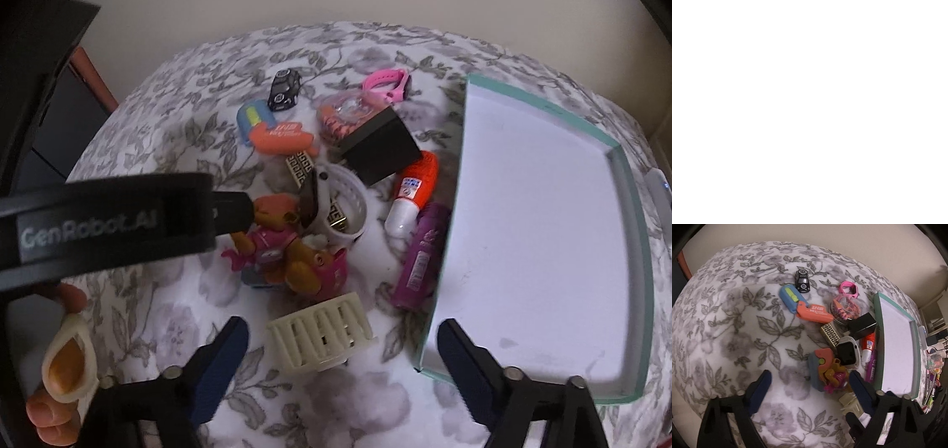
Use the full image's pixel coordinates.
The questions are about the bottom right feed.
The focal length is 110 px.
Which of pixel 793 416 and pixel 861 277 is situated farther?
pixel 861 277

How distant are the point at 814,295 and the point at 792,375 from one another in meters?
0.179

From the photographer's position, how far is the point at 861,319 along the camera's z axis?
0.178m

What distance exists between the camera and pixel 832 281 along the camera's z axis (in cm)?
25.3

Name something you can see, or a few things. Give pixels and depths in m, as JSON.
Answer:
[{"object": "pink strap", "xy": [848, 290], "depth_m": 0.253}, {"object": "white-cased watch", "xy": [848, 352], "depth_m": 0.162}, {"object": "patterned black-and-cream bar", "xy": [830, 334], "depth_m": 0.190}, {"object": "little black car", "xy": [802, 281], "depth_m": 0.209}, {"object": "black cube-shaped charger", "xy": [862, 326], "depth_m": 0.173}]

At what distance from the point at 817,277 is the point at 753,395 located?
291mm

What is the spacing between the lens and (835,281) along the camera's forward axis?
0.254 metres

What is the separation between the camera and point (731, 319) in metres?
0.179

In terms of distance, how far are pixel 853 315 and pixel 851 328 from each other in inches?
1.40

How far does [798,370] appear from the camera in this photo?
0.579ft

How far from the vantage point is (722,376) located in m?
0.145

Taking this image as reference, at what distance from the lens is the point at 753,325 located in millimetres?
185

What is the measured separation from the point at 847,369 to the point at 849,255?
18.62 inches

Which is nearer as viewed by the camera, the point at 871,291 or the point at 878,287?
the point at 871,291

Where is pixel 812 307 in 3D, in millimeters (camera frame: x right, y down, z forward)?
(5, -66, 192)

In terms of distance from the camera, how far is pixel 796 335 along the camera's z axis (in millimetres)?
194

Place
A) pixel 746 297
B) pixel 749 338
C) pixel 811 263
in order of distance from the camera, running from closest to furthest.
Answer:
1. pixel 749 338
2. pixel 746 297
3. pixel 811 263

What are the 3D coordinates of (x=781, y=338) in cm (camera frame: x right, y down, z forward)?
(-5.1, -0.7, 18.7)
